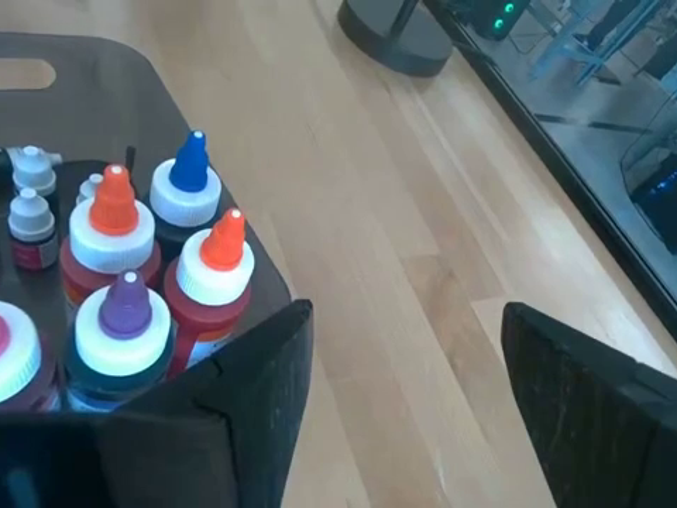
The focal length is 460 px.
- Determine whether pixel column 404, row 301 or pixel column 100, row 54 is closer to the camera.
- pixel column 100, row 54
- How far away from the viewer does pixel column 237, row 282 sit? A rough figure will do.
- 0.17 m
- pixel column 196, row 154 vs pixel column 71, row 342, which is further away
- pixel column 196, row 154
